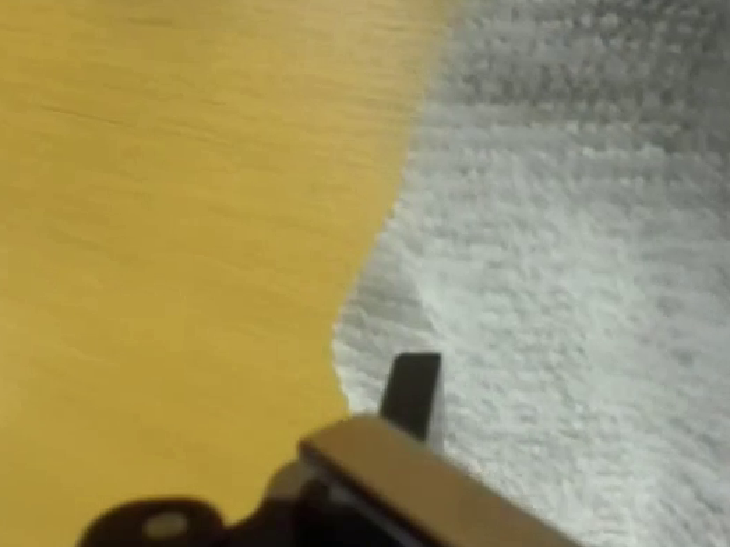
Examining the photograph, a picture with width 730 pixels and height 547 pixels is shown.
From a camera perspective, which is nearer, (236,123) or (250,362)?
(236,123)

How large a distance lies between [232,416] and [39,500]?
0.23 m

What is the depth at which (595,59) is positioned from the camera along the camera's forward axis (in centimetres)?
16.1

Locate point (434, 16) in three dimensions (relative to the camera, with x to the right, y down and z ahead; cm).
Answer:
(2.0, -7.3, 28.7)

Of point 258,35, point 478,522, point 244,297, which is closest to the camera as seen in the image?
point 478,522

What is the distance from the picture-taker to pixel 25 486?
65.4cm

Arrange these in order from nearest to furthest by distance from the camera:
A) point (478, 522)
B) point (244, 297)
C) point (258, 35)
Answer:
point (478, 522) < point (258, 35) < point (244, 297)

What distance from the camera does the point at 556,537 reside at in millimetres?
96

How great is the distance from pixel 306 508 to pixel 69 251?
387 millimetres

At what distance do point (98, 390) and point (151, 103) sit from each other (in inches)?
7.85

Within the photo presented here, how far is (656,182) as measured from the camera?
15.7 centimetres

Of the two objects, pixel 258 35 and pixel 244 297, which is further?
pixel 244 297

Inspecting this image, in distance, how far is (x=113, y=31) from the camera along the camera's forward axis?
376mm

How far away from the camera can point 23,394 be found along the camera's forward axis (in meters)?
0.59

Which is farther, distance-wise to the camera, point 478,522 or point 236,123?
point 236,123

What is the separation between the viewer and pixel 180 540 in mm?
105

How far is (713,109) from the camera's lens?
0.15 m

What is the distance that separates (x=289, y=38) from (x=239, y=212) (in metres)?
0.09

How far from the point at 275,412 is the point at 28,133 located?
0.15 meters

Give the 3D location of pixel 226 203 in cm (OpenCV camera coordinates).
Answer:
(-5.0, -2.7, 39.4)

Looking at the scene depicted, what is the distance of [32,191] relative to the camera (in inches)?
18.43

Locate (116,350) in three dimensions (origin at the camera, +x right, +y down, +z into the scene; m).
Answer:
(-0.114, 0.036, 0.507)

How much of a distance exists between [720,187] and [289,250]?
250mm
